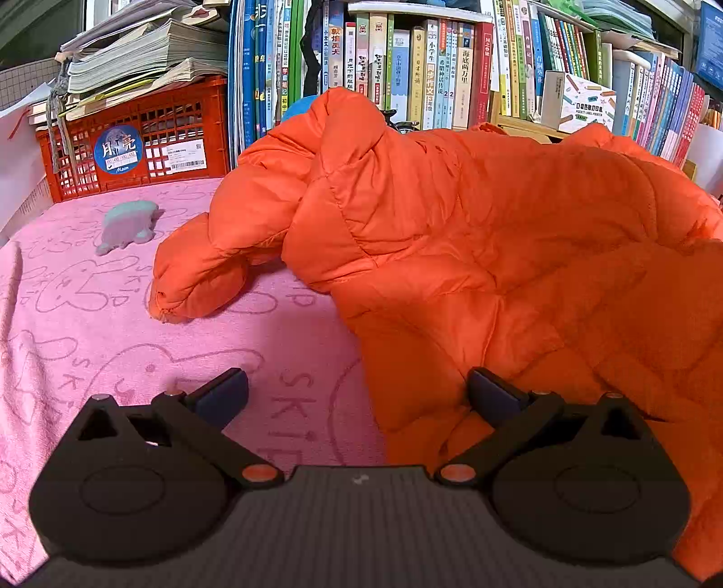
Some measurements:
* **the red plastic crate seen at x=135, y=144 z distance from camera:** 36.9cm.
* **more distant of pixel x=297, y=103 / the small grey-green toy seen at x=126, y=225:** Pixel x=297, y=103.
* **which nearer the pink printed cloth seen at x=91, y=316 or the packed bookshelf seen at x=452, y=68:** The pink printed cloth.
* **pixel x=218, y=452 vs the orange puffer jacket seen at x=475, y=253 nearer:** Pixel x=218, y=452.
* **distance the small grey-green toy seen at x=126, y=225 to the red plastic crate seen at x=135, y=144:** 20.2cm.
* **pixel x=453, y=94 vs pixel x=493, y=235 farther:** Pixel x=453, y=94.
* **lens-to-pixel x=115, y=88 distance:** 26.6cm.
